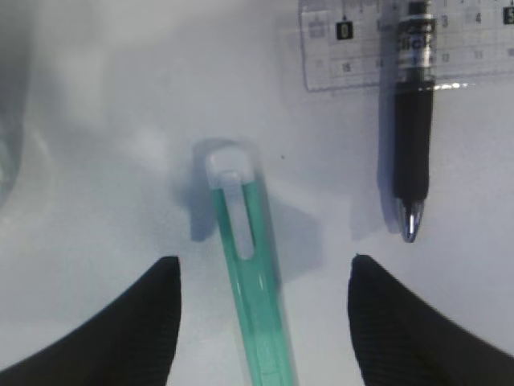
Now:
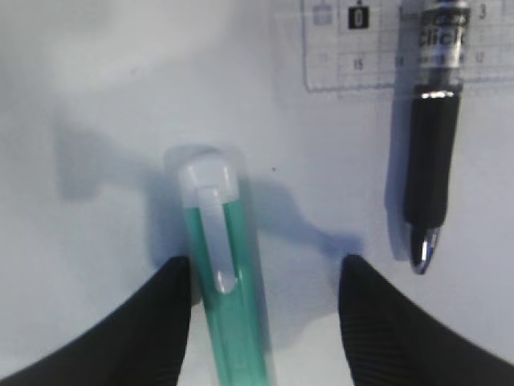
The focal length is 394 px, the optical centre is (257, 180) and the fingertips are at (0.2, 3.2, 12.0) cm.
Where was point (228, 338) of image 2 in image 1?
[249, 300]
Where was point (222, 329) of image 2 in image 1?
[244, 291]
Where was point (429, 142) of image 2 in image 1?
[409, 129]
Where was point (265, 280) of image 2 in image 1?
[278, 252]
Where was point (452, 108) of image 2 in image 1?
[427, 101]
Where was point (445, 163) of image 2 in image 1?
[425, 147]
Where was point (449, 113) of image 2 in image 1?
[425, 105]
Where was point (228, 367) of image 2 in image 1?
[249, 325]
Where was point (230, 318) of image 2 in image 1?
[250, 283]
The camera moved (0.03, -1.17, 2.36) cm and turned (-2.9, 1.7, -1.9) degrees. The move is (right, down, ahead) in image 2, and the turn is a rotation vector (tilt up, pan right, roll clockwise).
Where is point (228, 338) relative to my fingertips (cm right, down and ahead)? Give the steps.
Same point in image 1: (249, 300)
Lens distortion: small
With the camera's turn undone = (249, 300) rotated by (2.9, -1.7, 1.9) degrees = (234, 278)
Disparity in y = 278 − 338 = -60 px
Pixels from centre = 278 − 180 = 98 px
Depth = (focal length × move down − pixels from centre × move ahead) ÷ disparity = (394 × (-1.17) − 98 × 2.36) ÷ (-60) = (-460.98 − 231.28) ÷ (-60) = -692.26 ÷ (-60) = 11.5 cm
Right of the camera = (x − centre x) × depth ÷ focal length = (228 − 257) × 11.5 ÷ 394 = -0.8 cm
Down from the camera = (y − centre y) × depth ÷ focal length = (338 − 180) × 11.5 ÷ 394 = 4.6 cm
From the fingertips = (right, down, depth) − fingertips = (-0.8, 4.6, 11.5) − (0.2, 3.2, 12.0) = (-1.0, 1.4, -0.5) cm
Would closing now pinch that exact spot? maybe
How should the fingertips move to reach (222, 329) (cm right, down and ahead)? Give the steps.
Same point in image 1: (244, 291)
Lens distortion: small
With the camera's turn undone = (244, 291) rotated by (2.9, -1.7, 1.9) degrees = (229, 269)
Disparity in y = 269 − 329 = -60 px
Pixels from centre = 269 − 180 = 89 px
Depth = (focal length × move down − pixels from centre × move ahead) ÷ disparity = (394 × (-1.17) − 89 × 2.36) ÷ (-60) = (-460.98 − 210.04) ÷ (-60) = -671.02 ÷ (-60) = 11.2 cm
Right of the camera = (x − centre x) × depth ÷ focal length = (222 − 257) × 11.2 ÷ 394 = -1.0 cm
Down from the camera = (y − centre y) × depth ÷ focal length = (329 − 180) × 11.2 ÷ 394 = 4.2 cm
From the fingertips = (right, down, depth) − fingertips = (-1.0, 4.2, 11.2) − (0.2, 3.2, 12.0) = (-1.2, 1.0, -0.8) cm
Would closing now pinch that exact spot? yes
